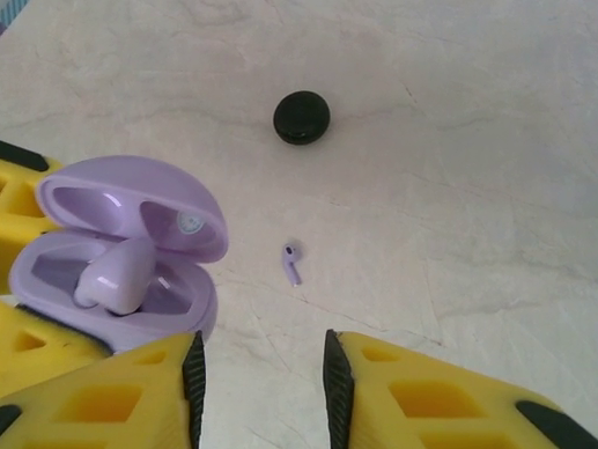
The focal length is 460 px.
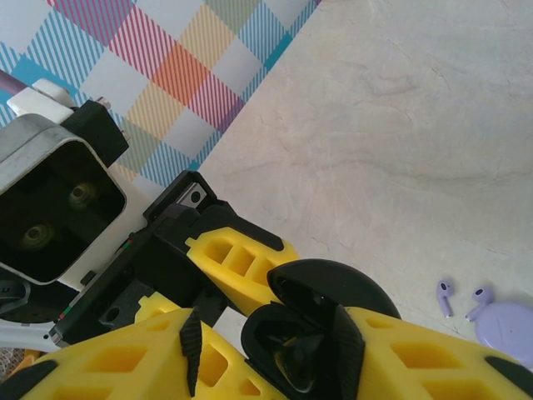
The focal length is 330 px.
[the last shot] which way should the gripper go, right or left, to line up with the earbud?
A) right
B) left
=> A)
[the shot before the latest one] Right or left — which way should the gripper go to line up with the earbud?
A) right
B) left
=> B)
